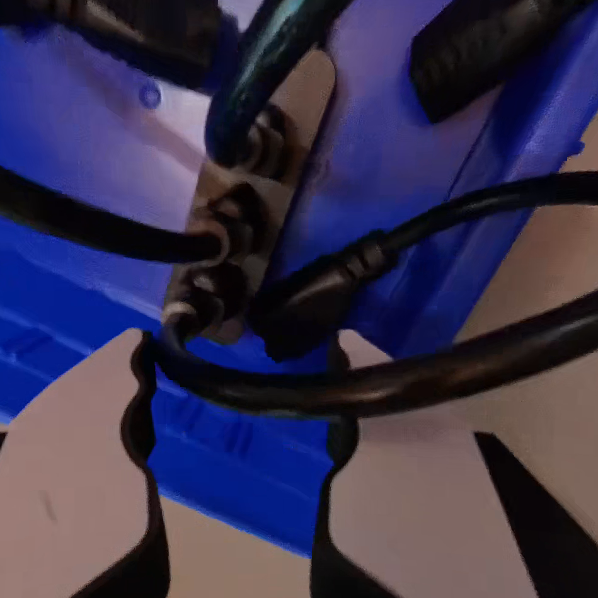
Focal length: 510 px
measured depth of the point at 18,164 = 23.7 cm
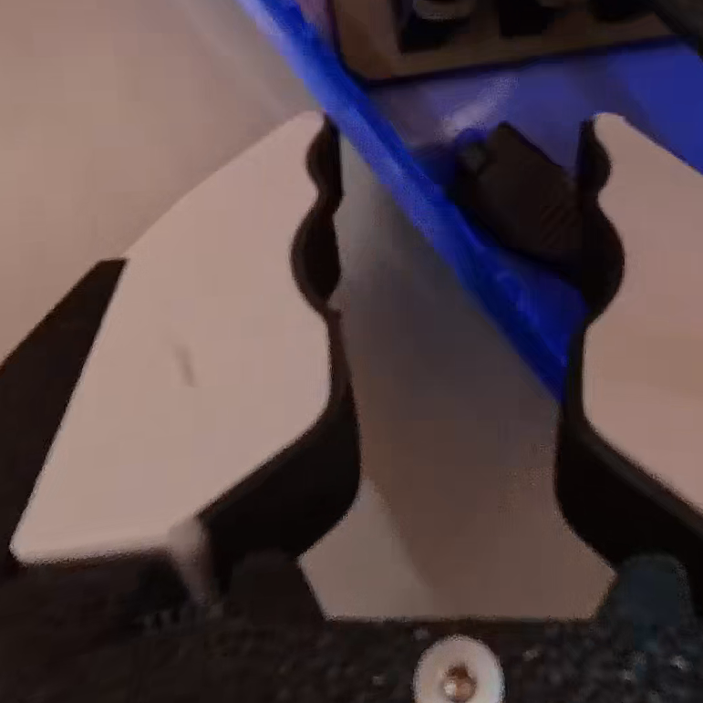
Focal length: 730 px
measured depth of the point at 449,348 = 23.4 cm
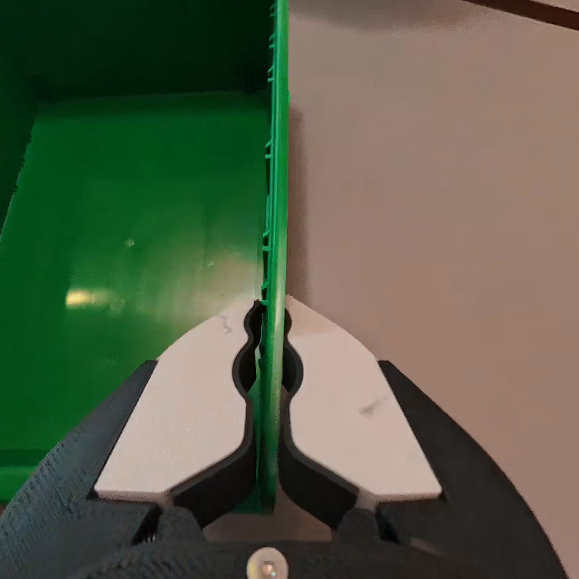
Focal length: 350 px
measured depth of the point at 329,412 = 7.8 cm
